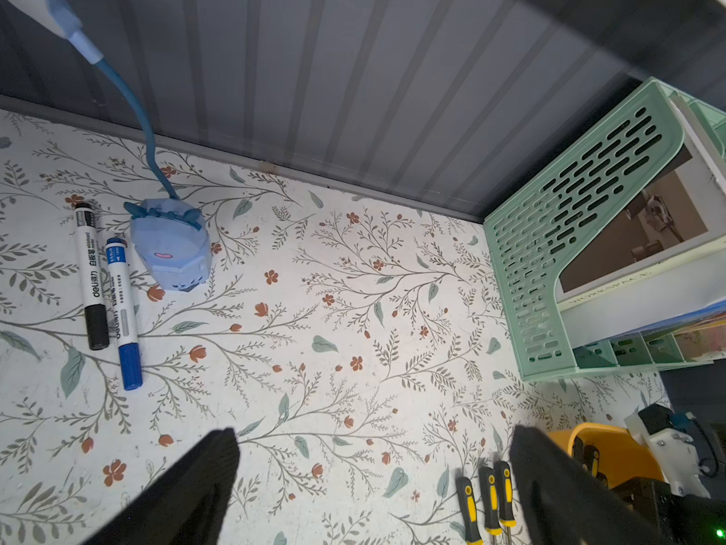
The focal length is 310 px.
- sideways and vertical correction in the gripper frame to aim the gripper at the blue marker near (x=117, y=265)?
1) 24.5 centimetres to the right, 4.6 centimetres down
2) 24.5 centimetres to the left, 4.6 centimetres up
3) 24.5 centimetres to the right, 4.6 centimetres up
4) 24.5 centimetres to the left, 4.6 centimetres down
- 4) 24.5 centimetres to the left, 4.6 centimetres down
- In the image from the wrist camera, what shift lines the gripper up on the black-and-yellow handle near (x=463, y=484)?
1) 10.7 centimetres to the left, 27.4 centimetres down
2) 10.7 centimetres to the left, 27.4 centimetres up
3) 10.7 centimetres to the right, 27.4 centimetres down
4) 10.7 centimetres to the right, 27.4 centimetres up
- 3) 10.7 centimetres to the right, 27.4 centimetres down
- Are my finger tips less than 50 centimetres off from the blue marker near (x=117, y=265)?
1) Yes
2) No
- 1) Yes
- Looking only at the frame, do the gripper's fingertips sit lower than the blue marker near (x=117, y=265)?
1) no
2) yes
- 2) yes
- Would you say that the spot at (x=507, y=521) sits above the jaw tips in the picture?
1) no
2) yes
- 1) no
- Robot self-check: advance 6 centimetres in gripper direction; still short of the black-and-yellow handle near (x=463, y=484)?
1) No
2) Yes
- 2) Yes
